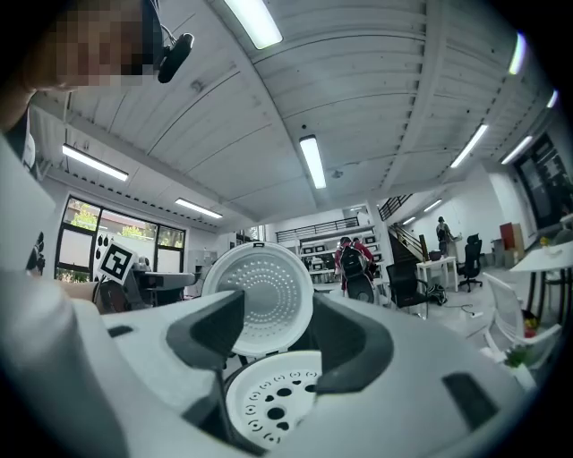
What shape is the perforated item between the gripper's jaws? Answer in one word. Round
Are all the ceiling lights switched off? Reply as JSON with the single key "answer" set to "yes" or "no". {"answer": "no"}
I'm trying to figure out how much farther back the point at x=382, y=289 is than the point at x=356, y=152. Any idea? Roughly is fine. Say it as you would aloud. two feet
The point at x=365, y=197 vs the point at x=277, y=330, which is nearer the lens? the point at x=277, y=330
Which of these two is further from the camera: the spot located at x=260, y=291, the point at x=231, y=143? the point at x=231, y=143
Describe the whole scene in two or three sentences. A wide-angle view from a gripper shows a pale, round, perforated item between its dark-tipped jaws, with another white disc with holes below it. Behind is a bright, open workspace with a white ceiling, strip lights, windows on the left, and chairs and tables on the right. Some people are in the room, including one close to the camera at the upper left whose face is pixelated.
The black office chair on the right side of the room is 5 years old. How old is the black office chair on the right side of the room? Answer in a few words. 5 years old
